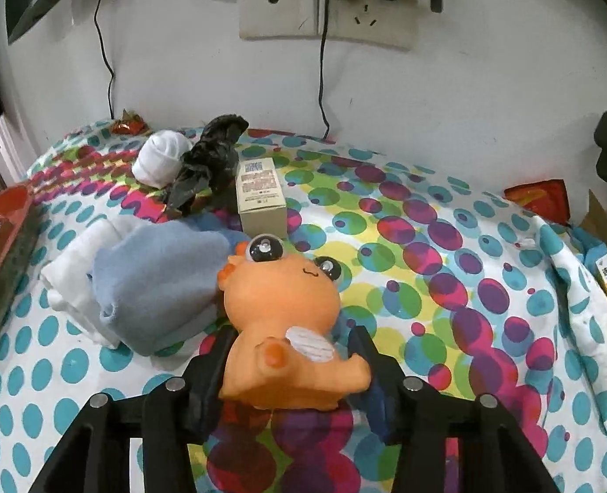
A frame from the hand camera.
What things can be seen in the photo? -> There is an orange toy with big eyes, a blue cloth item, white cloth items, a small beige box, a black plastic bag, a red packet and wall sockets.
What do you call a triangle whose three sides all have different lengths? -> It is called a scalene triangle.
What's the distance between the white rolled sock near (162, 156) and the black plastic bag near (206, 163)? No need to be exact. -> 73 millimetres
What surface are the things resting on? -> A colorful dotted cloth
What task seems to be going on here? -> Gripping an orange toy
The blue sock near (153, 281) and the small beige box near (261, 198): which of them is farther from the lens? -> the small beige box
